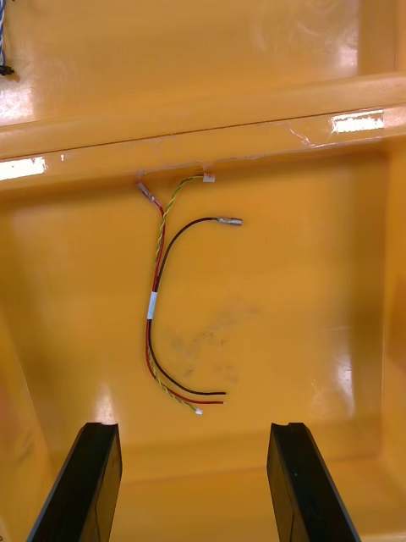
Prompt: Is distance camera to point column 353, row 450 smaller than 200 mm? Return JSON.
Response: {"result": false}

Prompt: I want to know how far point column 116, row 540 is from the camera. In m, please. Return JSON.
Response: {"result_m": 0.270}

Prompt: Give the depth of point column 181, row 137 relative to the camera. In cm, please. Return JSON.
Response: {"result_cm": 16.9}

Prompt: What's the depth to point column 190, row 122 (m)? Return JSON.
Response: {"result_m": 0.167}

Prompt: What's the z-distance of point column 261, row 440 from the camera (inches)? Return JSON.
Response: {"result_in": 11.8}

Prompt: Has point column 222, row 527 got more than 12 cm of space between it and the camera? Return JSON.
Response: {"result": true}

